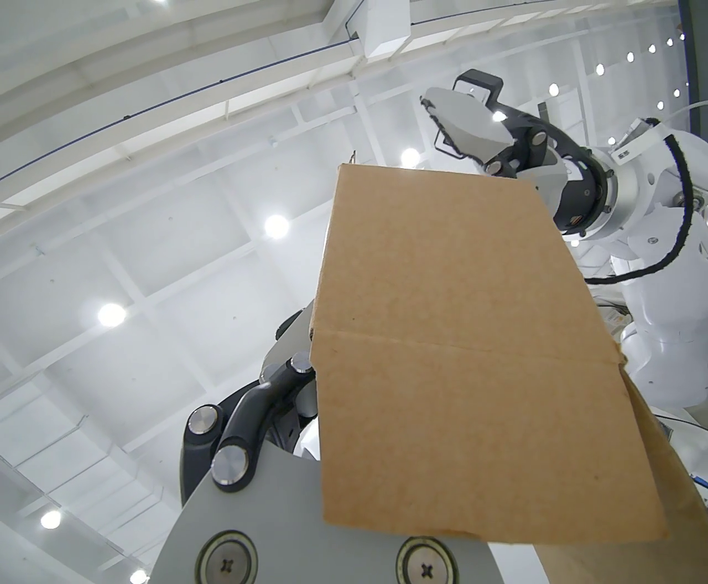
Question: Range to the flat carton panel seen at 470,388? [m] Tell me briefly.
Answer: 0.06 metres.

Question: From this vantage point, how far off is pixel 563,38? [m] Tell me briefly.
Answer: 3.35 metres, roughly.

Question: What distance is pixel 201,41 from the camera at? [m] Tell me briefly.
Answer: About 2.58 metres.

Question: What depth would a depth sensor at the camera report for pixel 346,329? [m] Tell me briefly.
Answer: Somewhere near 0.06 metres.

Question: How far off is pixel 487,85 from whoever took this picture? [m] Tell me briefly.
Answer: Depth: 0.20 metres.

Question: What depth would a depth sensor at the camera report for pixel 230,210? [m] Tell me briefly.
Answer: Somewhere near 3.41 metres.

